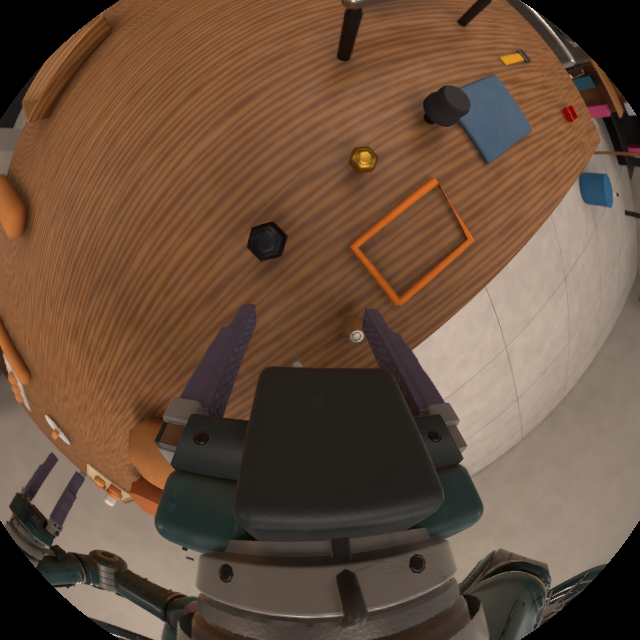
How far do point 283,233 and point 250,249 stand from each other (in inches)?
1.83

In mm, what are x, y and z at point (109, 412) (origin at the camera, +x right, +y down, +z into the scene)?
(-724, 318, 496)

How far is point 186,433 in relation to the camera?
0.051 meters

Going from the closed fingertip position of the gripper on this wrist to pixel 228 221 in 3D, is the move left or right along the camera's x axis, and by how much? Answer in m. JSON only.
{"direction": "left", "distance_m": 0.134}

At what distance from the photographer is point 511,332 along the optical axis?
4.631 ft

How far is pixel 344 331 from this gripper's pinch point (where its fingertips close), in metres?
0.173

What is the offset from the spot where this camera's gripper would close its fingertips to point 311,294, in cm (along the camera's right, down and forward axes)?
(-0.6, -3.8, 19.5)

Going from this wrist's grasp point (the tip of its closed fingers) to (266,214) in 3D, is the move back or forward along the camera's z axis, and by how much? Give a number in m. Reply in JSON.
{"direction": "forward", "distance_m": 0.141}

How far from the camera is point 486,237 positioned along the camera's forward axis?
0.326 m

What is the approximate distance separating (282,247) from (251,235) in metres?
0.042

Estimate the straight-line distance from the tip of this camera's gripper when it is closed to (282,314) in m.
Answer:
0.215

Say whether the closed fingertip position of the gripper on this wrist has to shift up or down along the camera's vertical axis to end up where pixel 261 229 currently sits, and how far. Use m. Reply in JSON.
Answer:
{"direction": "up", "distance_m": 0.108}

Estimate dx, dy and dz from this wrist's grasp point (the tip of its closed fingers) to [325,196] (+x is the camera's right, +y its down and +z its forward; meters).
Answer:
(0.015, -0.180, 0.134)

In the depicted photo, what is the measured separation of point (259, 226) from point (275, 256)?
4.4 cm

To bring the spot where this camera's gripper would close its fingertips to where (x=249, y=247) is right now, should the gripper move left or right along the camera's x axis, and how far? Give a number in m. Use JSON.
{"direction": "left", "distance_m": 0.081}

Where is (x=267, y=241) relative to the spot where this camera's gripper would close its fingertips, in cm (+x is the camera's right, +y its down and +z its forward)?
(-5.7, -9.4, 9.5)

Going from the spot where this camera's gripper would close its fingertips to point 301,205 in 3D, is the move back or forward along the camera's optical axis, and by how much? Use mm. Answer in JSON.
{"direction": "forward", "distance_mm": 138}

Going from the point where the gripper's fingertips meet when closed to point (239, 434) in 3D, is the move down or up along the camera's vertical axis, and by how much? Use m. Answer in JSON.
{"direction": "down", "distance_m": 0.034}

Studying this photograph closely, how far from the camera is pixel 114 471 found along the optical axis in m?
0.737

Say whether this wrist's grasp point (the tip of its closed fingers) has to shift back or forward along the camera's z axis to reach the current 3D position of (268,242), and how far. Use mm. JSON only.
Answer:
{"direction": "forward", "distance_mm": 96}
